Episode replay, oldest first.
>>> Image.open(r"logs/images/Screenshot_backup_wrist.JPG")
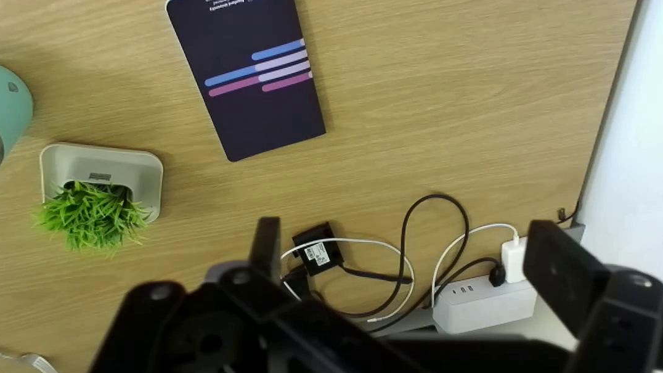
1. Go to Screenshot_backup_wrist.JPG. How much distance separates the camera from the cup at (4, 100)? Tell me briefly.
17.3 in, roughly.
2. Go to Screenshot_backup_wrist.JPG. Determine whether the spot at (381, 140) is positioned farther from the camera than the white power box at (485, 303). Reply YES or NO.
NO
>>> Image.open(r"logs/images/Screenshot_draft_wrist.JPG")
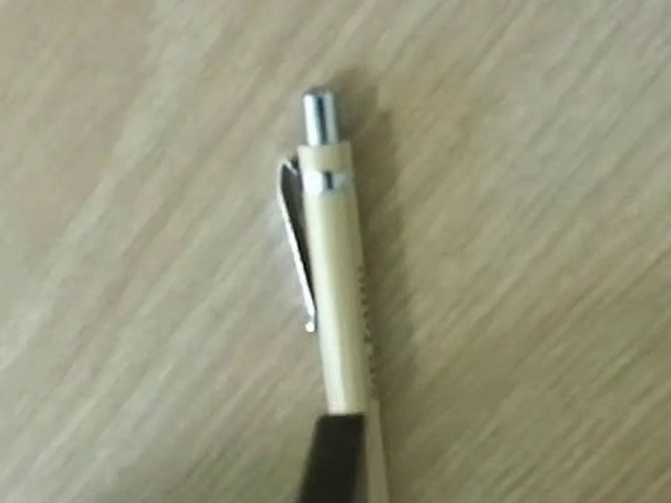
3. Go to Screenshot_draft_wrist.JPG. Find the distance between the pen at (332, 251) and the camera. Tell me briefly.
8.6 in.
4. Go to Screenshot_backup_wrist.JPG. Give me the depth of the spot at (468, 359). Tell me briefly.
Approximately 3.6 in.
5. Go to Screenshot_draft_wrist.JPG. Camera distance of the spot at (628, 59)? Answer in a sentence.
That's 8.4 in.
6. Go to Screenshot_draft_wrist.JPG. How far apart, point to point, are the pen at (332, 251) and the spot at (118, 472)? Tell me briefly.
About 2.8 in apart.
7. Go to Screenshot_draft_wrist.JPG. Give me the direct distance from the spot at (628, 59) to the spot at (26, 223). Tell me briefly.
Roughly 5.1 in.
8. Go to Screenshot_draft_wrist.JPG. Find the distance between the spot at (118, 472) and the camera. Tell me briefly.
Roughly 9.3 in.
